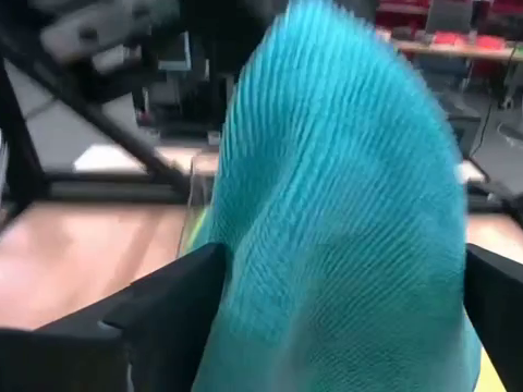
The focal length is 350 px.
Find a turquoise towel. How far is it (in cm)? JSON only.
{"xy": [336, 213], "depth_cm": 8.3}
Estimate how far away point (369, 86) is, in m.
0.08
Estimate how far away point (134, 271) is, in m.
0.40
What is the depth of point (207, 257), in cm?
9.2
